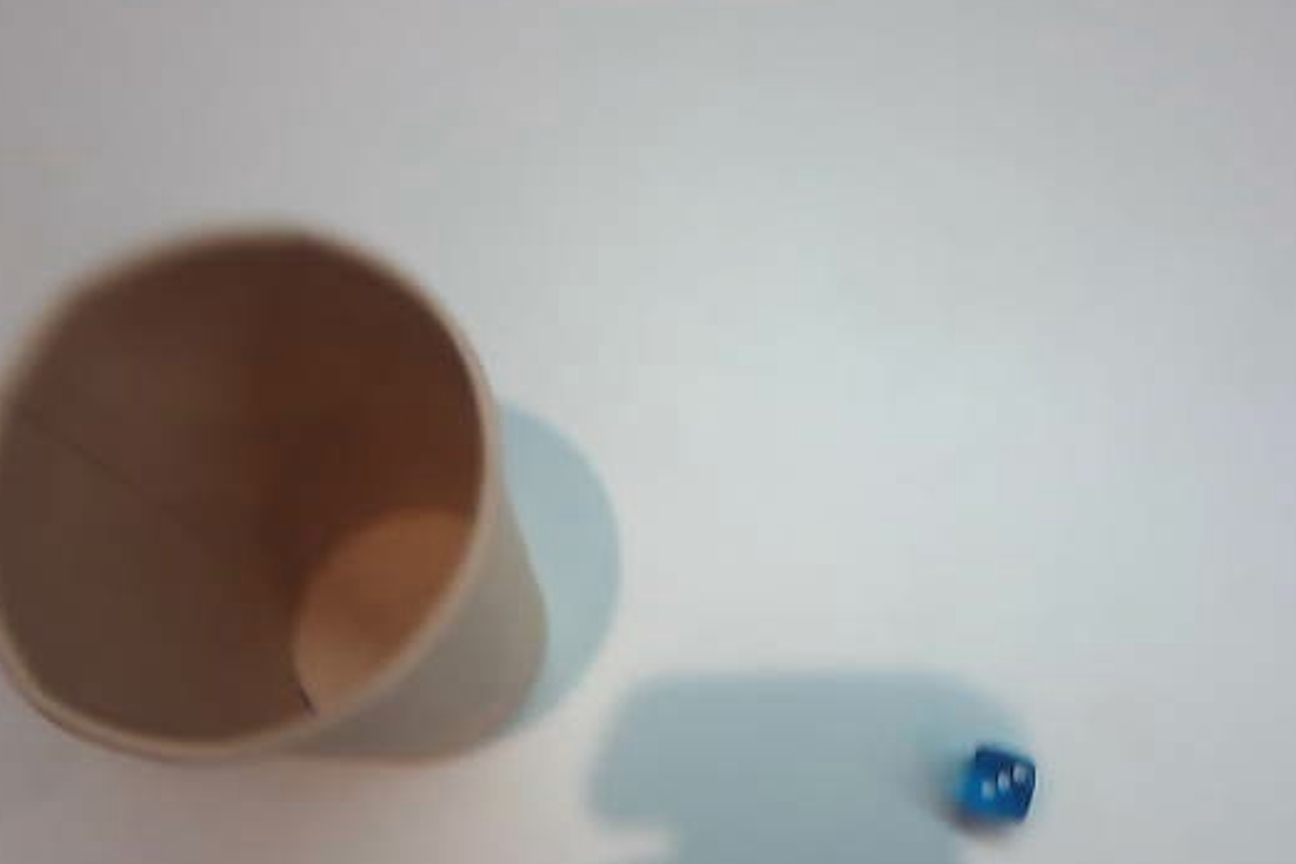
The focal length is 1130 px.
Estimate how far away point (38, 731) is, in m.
0.248
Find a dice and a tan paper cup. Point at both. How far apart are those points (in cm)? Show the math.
Dice: at (1001, 778), depth ≈ 22.1 cm
Tan paper cup: at (249, 547), depth ≈ 22.4 cm
Offset across the image ≈ 15.5 cm
Depth offset = 22.4 − 22.1 = 0.3 cm
Straight-line distance = √(offset across the image² + depth offset²) = √(15.5² + 0.3²) = 15.5 cm
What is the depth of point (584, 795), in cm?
23.7
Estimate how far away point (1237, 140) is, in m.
0.277
